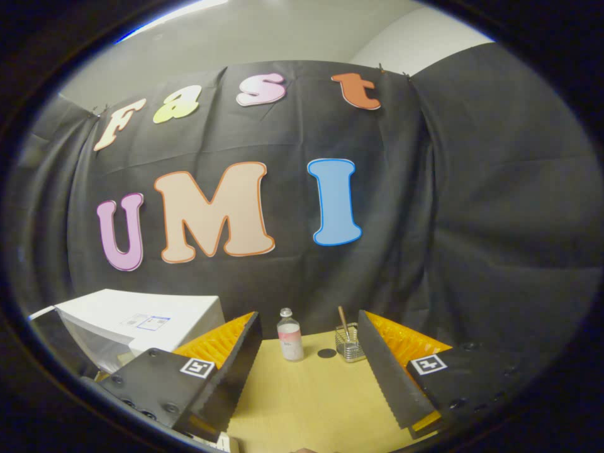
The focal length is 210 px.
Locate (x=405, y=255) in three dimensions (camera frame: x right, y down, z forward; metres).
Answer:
(0.373, 0.116, 0.655)

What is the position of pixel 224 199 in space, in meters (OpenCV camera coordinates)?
(-0.223, -0.090, 0.550)

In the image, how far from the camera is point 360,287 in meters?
0.616

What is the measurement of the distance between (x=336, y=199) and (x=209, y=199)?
1.258 ft

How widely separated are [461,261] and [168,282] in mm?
964

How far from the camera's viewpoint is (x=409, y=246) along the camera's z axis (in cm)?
65.3

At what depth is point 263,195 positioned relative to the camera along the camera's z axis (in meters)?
0.572

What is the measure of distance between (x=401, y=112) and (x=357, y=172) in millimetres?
405

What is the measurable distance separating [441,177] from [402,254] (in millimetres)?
365

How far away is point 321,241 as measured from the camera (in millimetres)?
597

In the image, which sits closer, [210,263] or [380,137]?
[210,263]

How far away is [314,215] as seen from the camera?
1.957 ft

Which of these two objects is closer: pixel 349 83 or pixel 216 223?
pixel 216 223

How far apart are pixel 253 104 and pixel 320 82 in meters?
0.311

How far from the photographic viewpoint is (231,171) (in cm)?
55.8

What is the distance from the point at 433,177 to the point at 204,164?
809 millimetres

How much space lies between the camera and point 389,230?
0.624m

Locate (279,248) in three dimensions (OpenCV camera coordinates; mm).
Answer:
(-65, 73, 576)

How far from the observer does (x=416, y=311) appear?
2.151 feet

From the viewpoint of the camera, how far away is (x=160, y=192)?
0.514 meters

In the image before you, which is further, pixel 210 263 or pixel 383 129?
pixel 383 129
